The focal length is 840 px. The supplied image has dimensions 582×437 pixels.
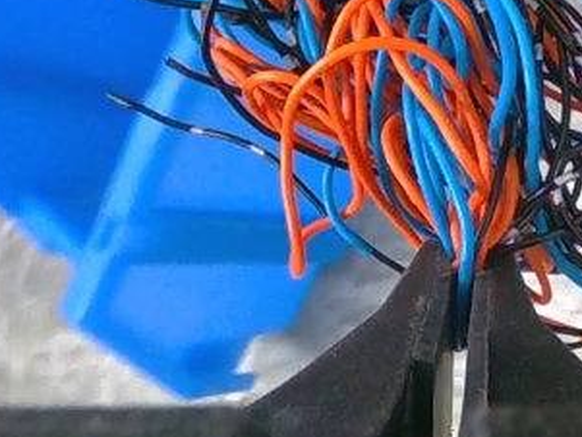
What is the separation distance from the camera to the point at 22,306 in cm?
51.8

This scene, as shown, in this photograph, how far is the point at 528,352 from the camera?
90mm

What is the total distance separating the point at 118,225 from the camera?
0.889 ft

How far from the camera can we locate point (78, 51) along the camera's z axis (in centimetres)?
39.6

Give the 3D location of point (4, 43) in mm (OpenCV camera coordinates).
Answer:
(-113, -73, 375)

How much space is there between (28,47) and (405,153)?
0.920 feet

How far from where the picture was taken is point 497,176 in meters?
0.127

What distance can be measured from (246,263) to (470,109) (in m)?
0.201

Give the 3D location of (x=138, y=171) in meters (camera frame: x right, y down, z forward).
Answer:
(-0.043, -0.015, 0.266)

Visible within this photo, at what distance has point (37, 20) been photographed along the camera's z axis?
378 millimetres

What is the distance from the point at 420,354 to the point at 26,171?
34.6cm

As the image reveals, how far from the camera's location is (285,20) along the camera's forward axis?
0.158 m

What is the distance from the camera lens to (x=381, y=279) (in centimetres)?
34.3

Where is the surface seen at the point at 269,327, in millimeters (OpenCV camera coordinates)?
(-7, 44, 360)

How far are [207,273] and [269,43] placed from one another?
0.161 metres

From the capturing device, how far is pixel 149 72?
16.65 inches

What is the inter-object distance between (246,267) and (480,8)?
0.672ft
